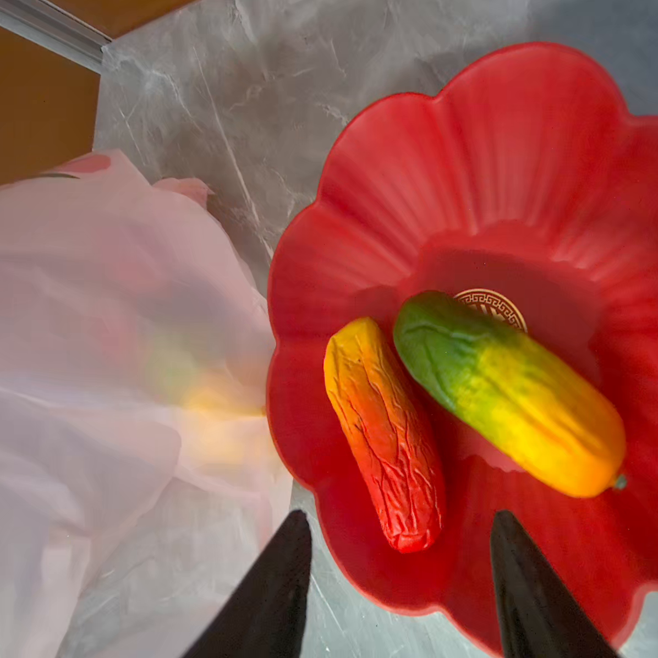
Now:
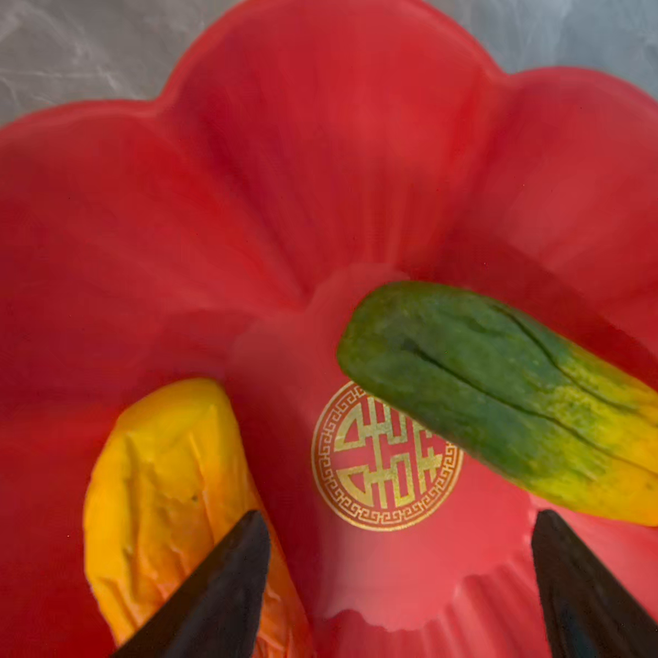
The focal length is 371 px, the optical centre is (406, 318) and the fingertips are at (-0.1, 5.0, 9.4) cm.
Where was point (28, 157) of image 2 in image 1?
[291, 241]
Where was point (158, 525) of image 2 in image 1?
[345, 370]
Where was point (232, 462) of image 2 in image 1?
[374, 346]
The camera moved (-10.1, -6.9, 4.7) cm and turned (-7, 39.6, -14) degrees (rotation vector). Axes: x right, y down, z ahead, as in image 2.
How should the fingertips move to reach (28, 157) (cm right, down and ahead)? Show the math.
In image 1: (291, 241)
Lens distortion: small
Corrected for the turn = (291, 241) rotated by (7, -39.6, 14) degrees = (-119, 20)
Disparity in x = -119 - 28 = -147 px
Pixels from centre = -119 - 406 = -525 px
Depth = (focal length × move right - pixels from centre × move ahead) / disparity = (371 × (-10.1) - (-525) × 4.7) / (-147) = (-3747.1 - (-2467.5)) / (-147) = -1279.6 / (-147) = 8.7 cm
Right of the camera ≈ -8.9 cm
Down from the camera ≈ -3.5 cm
From the fingertips = (right, down, depth) - fingertips = (-8.9, -3.5, 8.7) - (-0.1, 5.0, 9.4) = (-8.8, -8.5, -0.7) cm
Is that point where the fingertips would close? no
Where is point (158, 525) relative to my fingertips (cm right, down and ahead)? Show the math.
In image 1: (345, 370)
Lens distortion: small
Corrected for the turn = (345, 370) rotated by (7, -39.6, 14) degrees = (-27, 270)
Disparity in y = 270 - 525 = -255 px
Pixels from centre = 270 - 318 = -48 px
Depth = (focal length × move down - pixels from centre × move ahead) / disparity = (371 × (-6.9) - (-48) × 4.7) / (-255) = (-2559.9 - (-225.6)) / (-255) = -2334.3 / (-255) = 9.2 cm
Right of the camera ≈ -6.1 cm
Down from the camera ≈ 4.8 cm
From the fingertips = (right, down, depth) - fingertips = (-6.1, 4.8, 9.2) - (-0.1, 5.0, 9.4) = (-6.0, -0.2, -0.2) cm
Is that point where the fingertips would close? no
